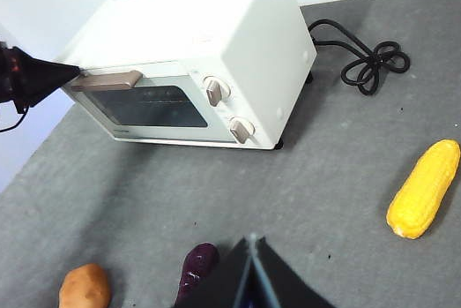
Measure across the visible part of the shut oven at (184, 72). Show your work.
Real size ≈ 40.6 cm
Opposite edges: (76, 100), (311, 41)
Apparent size = √((311 − 76)² + (100 − 41)²) = 242 px
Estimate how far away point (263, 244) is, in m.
0.124
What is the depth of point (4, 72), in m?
0.502
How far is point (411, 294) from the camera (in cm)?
40.9
